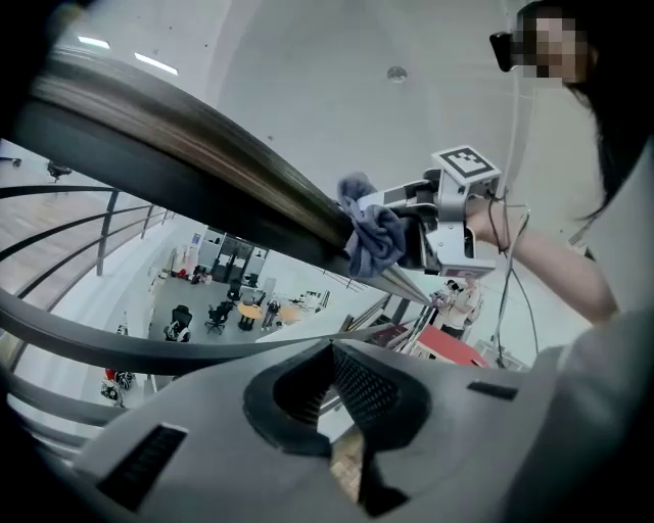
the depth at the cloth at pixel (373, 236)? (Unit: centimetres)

18.9 centimetres

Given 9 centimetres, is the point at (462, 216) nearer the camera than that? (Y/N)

N

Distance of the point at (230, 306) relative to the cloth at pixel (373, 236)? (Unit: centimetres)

514.0 centimetres

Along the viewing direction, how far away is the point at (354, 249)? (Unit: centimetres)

20.8 centimetres

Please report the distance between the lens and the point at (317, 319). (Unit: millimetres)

2860 millimetres

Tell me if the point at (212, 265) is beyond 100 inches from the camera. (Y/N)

Y

